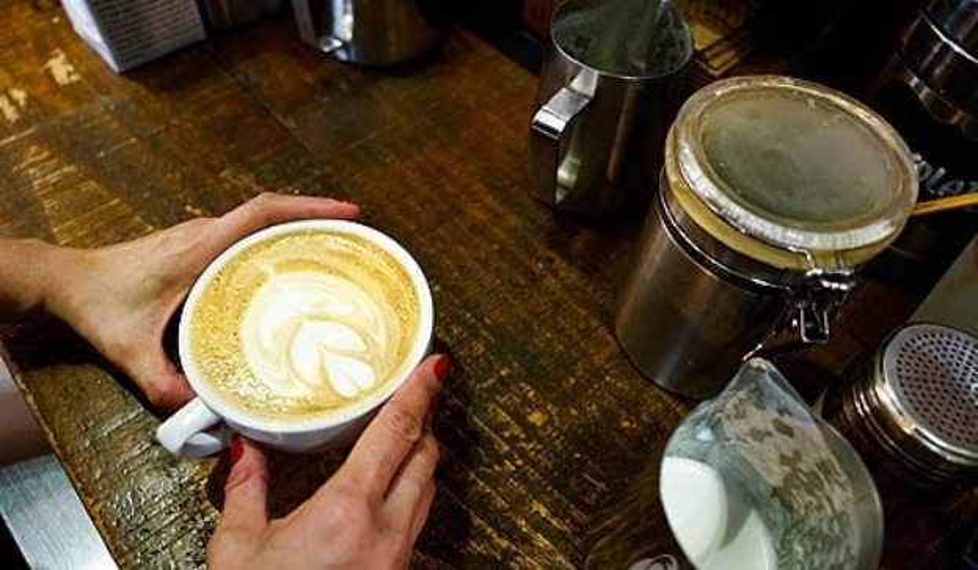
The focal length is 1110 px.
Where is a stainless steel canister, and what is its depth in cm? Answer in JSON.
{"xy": [757, 226], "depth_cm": 44.2}
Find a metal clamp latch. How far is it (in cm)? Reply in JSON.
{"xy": [810, 308], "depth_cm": 44.9}
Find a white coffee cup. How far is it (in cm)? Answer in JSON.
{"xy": [299, 336], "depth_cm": 48.6}
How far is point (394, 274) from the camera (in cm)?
50.2
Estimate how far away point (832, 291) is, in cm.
43.7
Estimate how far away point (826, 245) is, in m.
0.438
